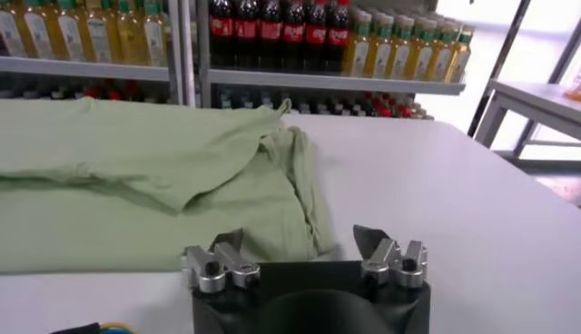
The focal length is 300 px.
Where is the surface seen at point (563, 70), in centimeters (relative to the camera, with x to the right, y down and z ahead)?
(162.1, -59.0, 177.7)

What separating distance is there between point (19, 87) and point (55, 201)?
3.699 feet

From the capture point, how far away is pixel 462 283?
21.1cm

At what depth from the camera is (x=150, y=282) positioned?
7.30 inches

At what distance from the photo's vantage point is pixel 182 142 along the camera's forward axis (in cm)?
34.0

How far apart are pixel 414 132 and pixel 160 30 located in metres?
0.76

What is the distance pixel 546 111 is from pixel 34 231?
0.99 metres

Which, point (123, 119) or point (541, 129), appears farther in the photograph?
point (541, 129)

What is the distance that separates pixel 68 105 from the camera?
0.39 m

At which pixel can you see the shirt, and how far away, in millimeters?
(136,171), 271 millimeters

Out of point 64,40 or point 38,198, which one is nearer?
point 38,198

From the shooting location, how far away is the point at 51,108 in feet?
1.24

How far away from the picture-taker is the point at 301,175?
11.74 inches

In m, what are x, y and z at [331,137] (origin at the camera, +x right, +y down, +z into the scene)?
(0.051, -0.042, 0.401)

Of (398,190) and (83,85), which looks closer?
(398,190)

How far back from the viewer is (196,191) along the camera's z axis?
0.856ft

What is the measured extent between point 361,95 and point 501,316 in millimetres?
1124

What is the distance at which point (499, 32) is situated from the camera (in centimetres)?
154.5
